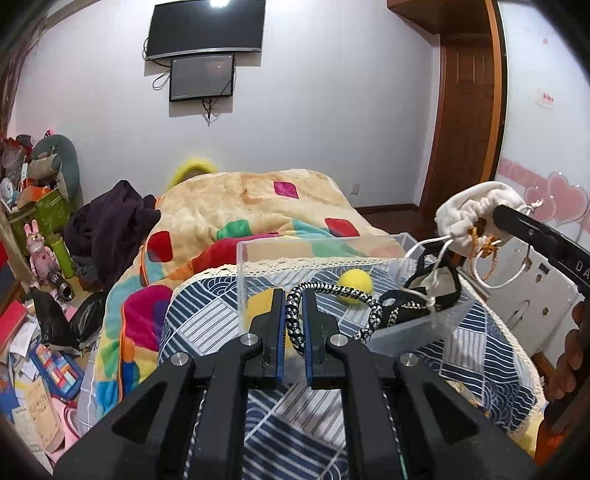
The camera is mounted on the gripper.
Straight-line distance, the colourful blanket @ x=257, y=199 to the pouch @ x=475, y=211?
60.7 cm
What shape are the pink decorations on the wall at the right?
They are heart-shaped.
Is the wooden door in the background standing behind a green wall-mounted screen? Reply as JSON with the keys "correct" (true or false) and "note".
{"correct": false, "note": "The wall-mounted screen is black, and the wooden door is off to its right, not behind it."}
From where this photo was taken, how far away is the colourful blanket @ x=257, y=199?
67.4 cm
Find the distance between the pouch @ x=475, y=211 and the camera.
12.9 cm
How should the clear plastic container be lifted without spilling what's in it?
Keep it level and support both sides.
